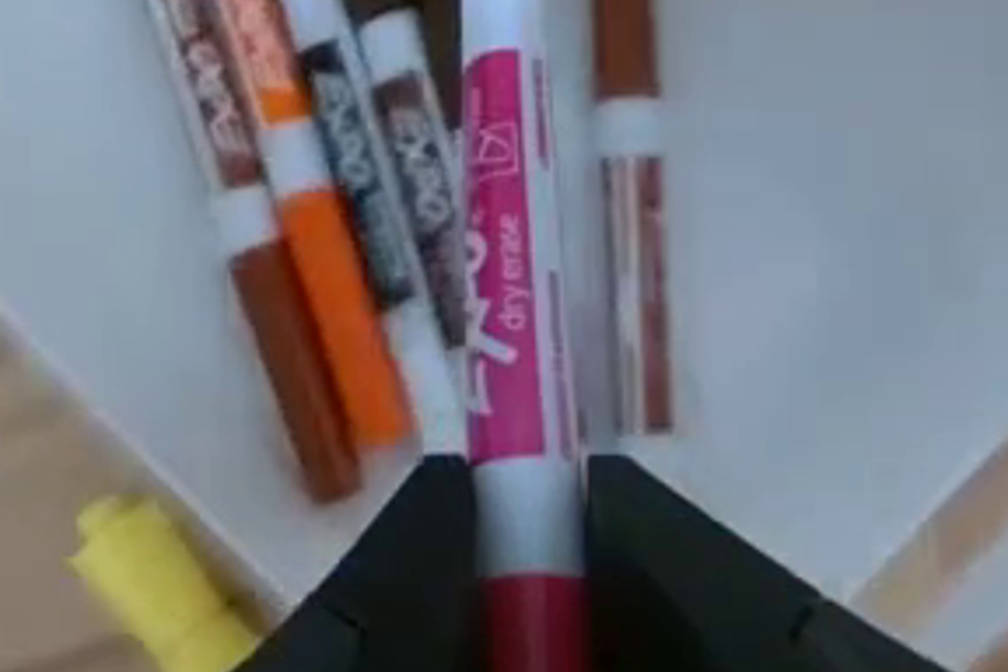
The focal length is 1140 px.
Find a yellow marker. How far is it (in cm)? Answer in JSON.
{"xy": [138, 568], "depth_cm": 20.1}
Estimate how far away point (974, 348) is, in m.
0.211
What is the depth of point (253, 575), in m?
0.212
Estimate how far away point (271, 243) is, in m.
0.202
